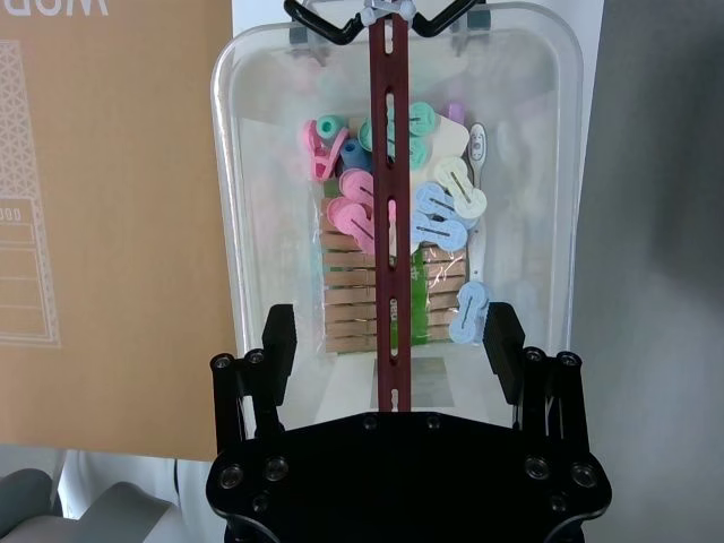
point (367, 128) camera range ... 35.8 cm
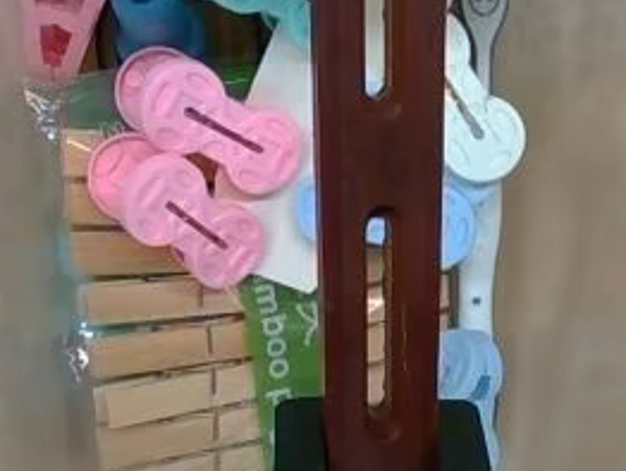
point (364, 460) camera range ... 16.0 cm
